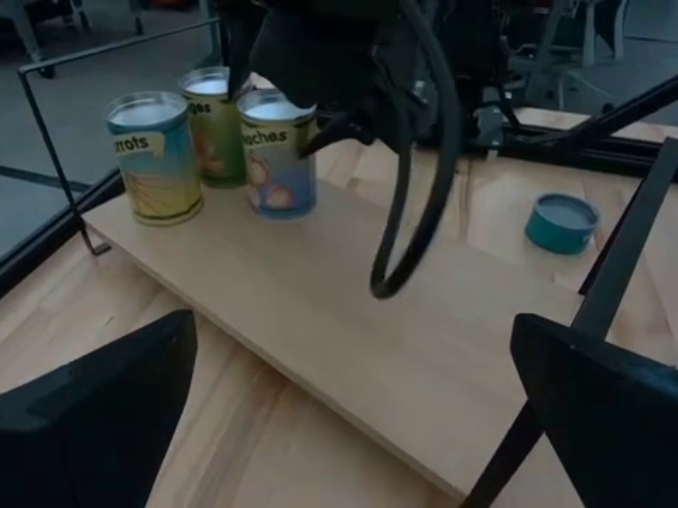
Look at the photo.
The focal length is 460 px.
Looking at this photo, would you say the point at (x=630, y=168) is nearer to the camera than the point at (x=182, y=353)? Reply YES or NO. NO
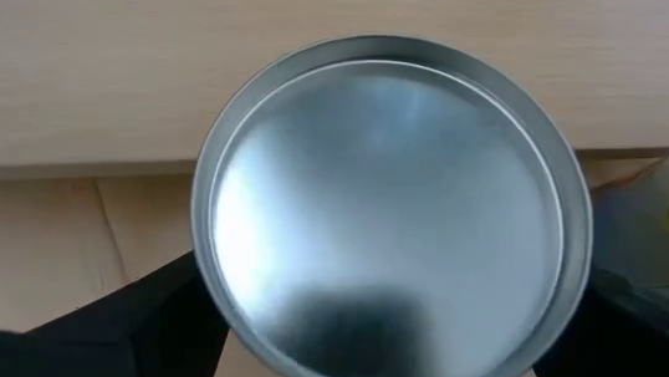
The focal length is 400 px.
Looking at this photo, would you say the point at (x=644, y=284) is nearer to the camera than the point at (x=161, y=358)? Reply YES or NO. NO
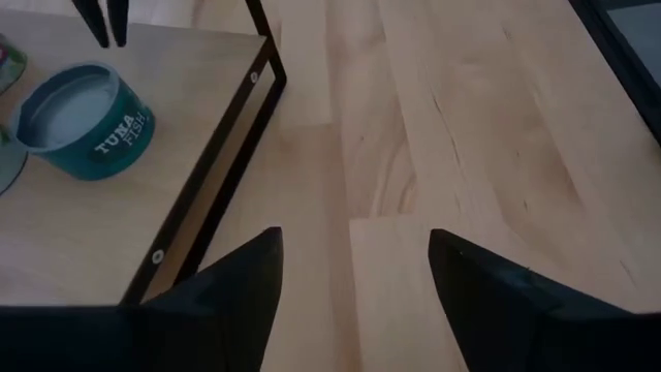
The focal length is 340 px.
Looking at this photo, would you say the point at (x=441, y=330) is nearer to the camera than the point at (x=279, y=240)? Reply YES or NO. NO
